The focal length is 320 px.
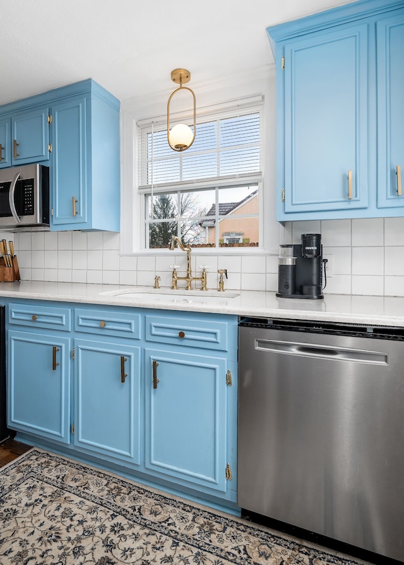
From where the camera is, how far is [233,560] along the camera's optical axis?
4.28 feet

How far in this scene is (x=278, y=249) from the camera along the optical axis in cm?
209

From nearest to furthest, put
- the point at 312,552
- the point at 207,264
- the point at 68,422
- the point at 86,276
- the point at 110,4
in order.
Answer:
the point at 312,552 → the point at 110,4 → the point at 68,422 → the point at 207,264 → the point at 86,276

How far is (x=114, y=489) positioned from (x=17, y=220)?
199cm

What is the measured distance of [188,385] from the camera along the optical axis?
5.20 ft

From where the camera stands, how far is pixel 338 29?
5.37 feet

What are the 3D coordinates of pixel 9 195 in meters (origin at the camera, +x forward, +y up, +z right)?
(2.50, 0.67, -1.49)

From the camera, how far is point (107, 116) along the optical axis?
2463mm

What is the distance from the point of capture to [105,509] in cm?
156

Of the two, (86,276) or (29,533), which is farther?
(86,276)

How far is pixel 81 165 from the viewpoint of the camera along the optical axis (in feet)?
7.71

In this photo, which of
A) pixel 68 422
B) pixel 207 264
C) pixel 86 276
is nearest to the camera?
pixel 68 422

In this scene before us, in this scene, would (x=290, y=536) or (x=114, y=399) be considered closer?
(x=290, y=536)

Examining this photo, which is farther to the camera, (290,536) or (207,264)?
(207,264)

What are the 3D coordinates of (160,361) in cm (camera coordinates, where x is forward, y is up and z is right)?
(165, -40, -21)

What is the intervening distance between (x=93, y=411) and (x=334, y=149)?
1.93 meters

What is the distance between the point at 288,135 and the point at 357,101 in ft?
1.16

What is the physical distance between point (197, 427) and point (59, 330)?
100 cm

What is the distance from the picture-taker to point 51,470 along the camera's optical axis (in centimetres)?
186

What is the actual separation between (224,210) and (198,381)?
51.4 inches

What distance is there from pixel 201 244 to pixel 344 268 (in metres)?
1.00

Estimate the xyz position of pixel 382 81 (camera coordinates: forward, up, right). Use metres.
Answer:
(1.56, 0.97, 0.87)

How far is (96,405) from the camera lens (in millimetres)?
1827
